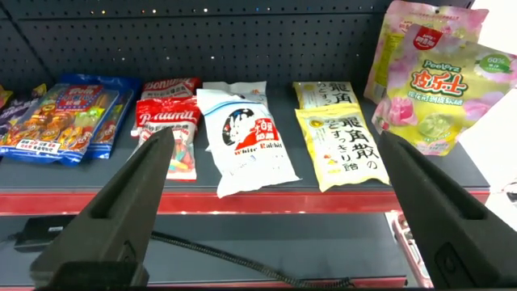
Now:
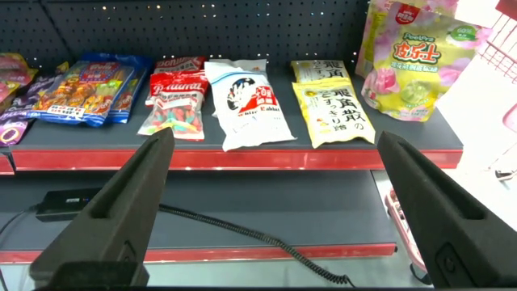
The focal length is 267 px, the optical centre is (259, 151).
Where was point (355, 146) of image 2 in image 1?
[368, 188]
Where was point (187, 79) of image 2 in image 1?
[178, 106]
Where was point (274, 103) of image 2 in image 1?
[275, 138]
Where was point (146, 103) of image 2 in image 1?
[132, 133]
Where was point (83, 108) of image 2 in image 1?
[58, 143]
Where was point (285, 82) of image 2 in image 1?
[287, 107]
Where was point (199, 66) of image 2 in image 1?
[191, 90]
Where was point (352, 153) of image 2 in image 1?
[364, 195]
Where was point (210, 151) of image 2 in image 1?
[204, 194]
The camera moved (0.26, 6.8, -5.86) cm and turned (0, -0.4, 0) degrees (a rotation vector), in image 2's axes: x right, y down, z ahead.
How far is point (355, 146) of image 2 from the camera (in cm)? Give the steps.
Same point in image 1: (368, 188)
Lens distortion: small
Corrected for the turn = (368, 188) rotated by (0, 0.4, 0) degrees = (370, 188)
Disparity in y = 188 - 146 = 42 px
Pixels from centre = 188 - 151 = 37 px
Depth = (focal length * move down - pixels from centre * move ahead) / disparity = (267 * 6.8 - 37 * (-5.86)) / 42 = (1815.6 - (-216.82)) / 42 = 2032.42 / 42 = 48.4 cm
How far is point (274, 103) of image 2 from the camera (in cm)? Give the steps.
Same point in image 1: (275, 138)
Lens distortion: small
Corrected for the turn = (275, 138) rotated by (0, 0.4, 0) degrees = (277, 138)
Disparity in y = 138 - 103 = 35 px
Pixels from centre = 138 - 151 = -13 px
Depth = (focal length * move down - pixels from centre * move ahead) / disparity = (267 * 6.8 - (-13) * (-5.86)) / 35 = (1815.6 - 76.18) / 35 = 1739.42 / 35 = 49.7 cm
